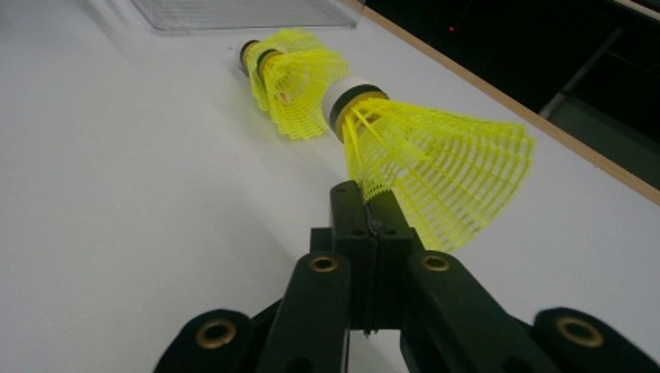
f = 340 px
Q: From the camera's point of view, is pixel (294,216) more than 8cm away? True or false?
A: true
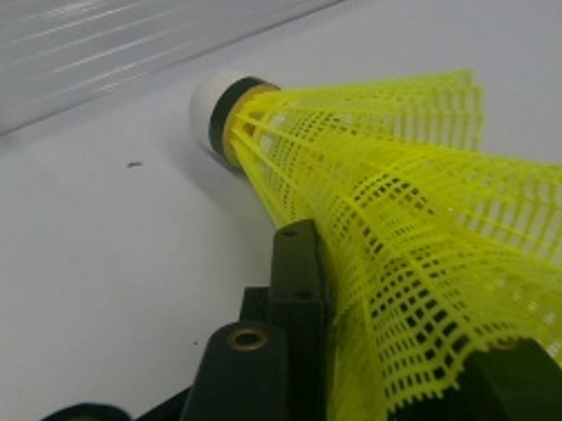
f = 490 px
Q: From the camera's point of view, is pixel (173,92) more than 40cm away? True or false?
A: false
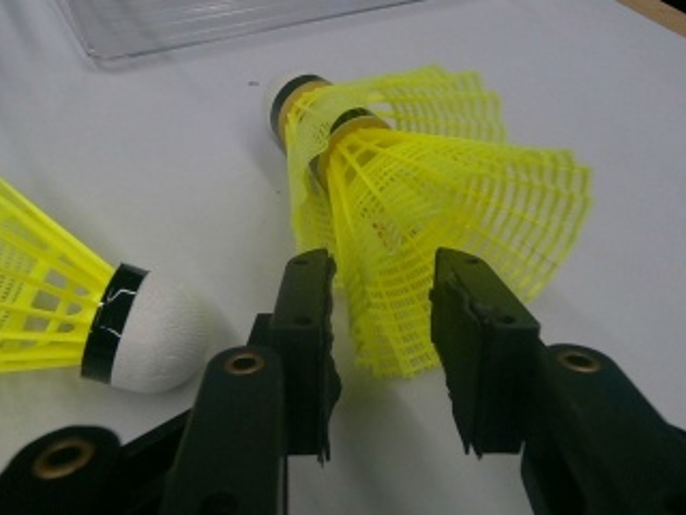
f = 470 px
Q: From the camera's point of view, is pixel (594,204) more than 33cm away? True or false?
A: false
